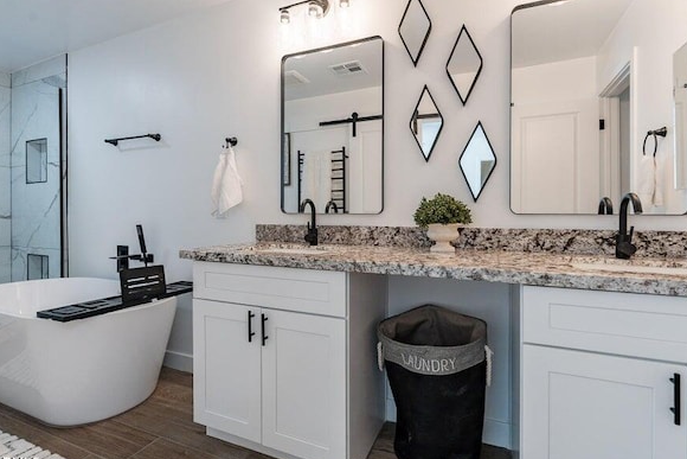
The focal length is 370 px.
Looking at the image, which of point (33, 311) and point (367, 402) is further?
point (33, 311)

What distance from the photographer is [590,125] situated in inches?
60.2

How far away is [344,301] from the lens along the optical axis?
135 centimetres

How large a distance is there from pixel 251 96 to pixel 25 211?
2503 mm

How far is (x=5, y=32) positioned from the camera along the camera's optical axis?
258 cm

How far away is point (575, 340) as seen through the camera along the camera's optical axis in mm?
1064

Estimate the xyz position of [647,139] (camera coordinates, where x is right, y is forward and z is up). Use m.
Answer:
(1.18, 1.47, 0.35)

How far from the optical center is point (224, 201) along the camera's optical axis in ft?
7.14

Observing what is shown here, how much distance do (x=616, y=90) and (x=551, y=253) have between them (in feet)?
2.25

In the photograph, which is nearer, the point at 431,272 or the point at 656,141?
the point at 431,272

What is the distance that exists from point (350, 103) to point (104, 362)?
5.88 ft

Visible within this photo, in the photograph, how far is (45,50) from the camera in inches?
113

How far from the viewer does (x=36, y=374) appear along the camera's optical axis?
1.69 metres

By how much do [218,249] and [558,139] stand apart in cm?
155

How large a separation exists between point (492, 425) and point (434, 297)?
0.62 m

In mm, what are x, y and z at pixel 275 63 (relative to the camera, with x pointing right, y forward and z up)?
(-396, 2152, 960)

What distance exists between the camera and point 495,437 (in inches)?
66.8

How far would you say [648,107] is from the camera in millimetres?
1466

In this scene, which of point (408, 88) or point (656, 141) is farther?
point (408, 88)

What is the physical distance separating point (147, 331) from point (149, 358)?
17cm

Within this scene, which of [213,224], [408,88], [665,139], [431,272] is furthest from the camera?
[213,224]

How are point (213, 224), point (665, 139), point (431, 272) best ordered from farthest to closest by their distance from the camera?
point (213, 224), point (665, 139), point (431, 272)

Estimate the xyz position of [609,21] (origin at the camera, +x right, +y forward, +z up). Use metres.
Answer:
(1.06, 1.51, 0.82)
